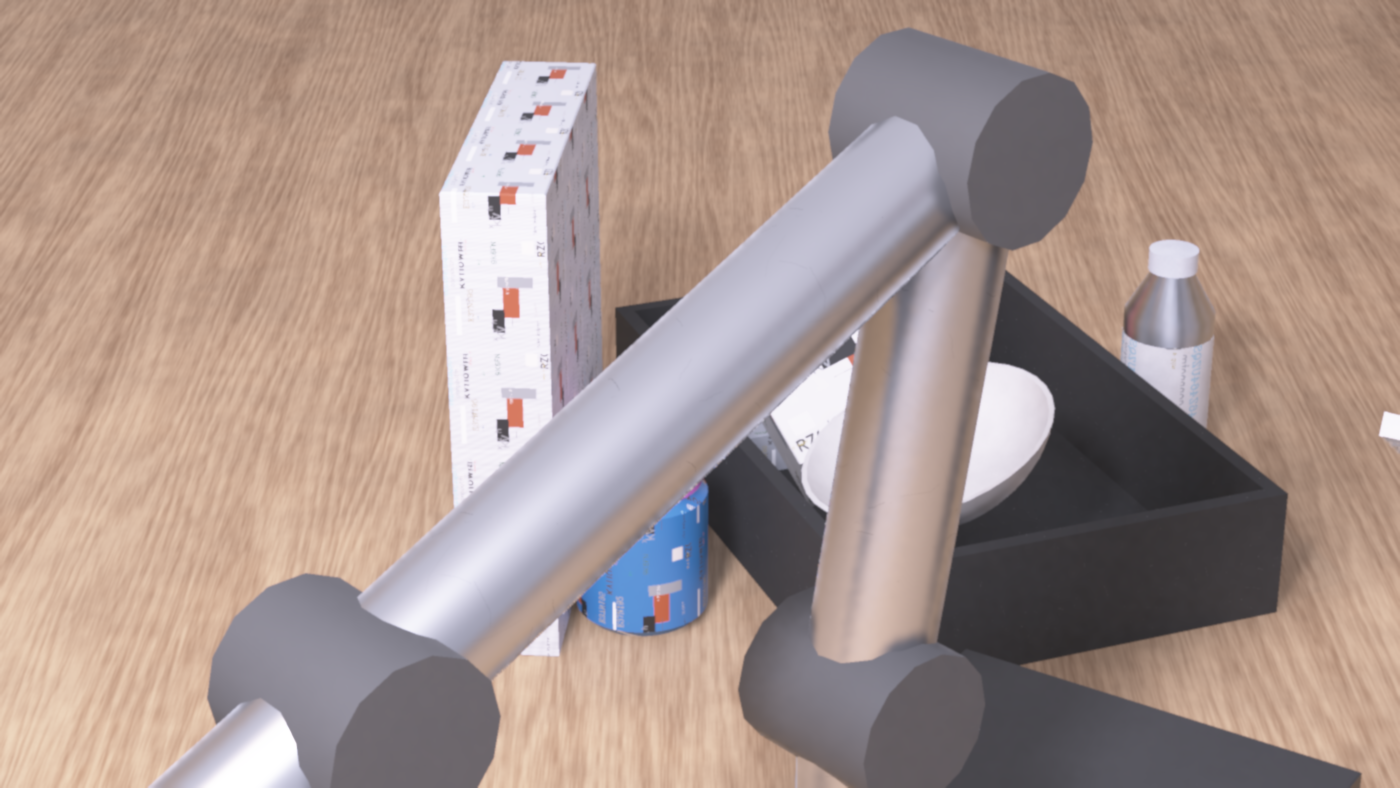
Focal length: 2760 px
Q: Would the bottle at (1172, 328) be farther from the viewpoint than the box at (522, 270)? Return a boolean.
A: True
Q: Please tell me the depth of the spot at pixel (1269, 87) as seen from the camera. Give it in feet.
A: 7.8 ft.
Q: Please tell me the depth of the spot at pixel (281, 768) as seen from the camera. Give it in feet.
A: 3.0 ft.
